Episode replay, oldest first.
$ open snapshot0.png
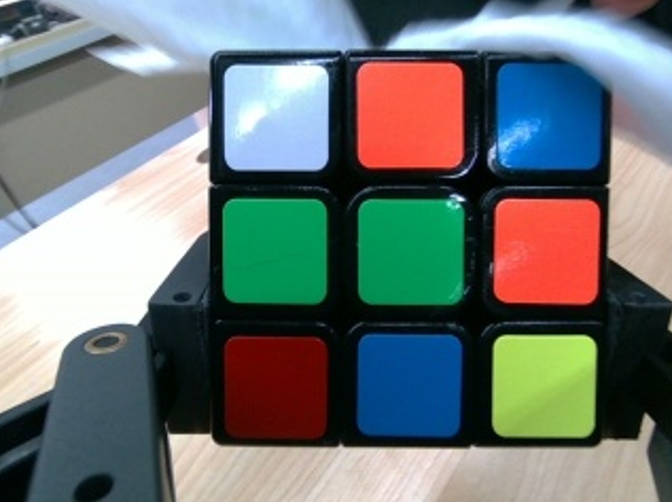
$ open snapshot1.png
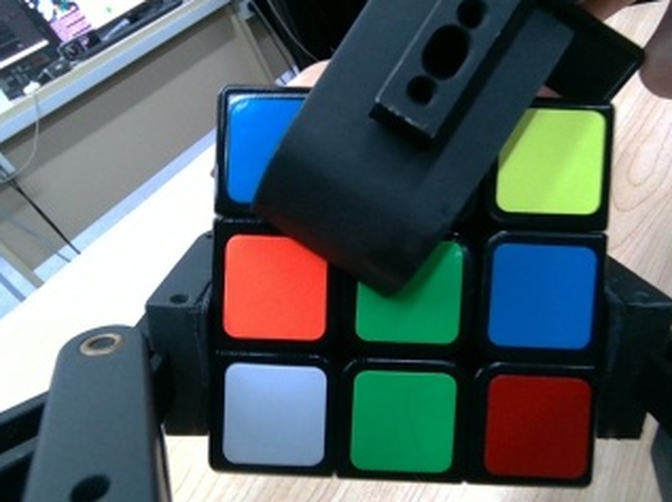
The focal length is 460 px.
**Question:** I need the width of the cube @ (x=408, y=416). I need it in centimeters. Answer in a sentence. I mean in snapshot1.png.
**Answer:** To grasp the cube @ (x=408, y=416), the gripper must open about 1.6cm.

